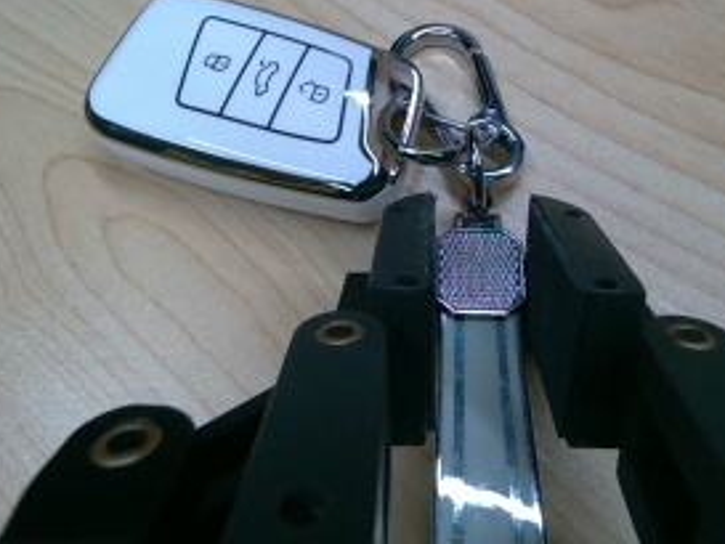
Looking from the camera, where would a wedge on the metal carabiner stop it from drifting sideways into the white car key fob, right or left?
=> Left
Swiping on a touchscreen showing this image from the metal carabiner straight over to the white car key fob, would the swipe go left or right?
=> Left
